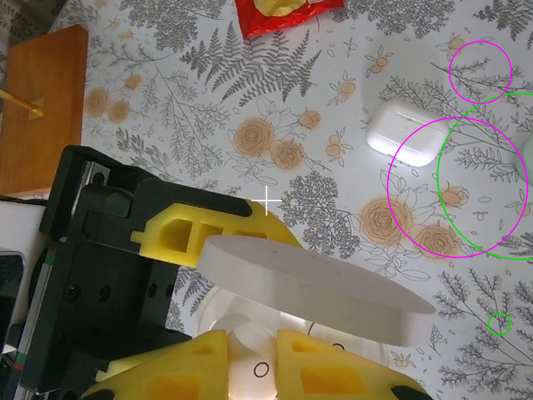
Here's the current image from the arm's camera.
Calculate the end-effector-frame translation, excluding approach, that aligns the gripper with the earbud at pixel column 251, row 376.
0mm to the right / 7mm down.
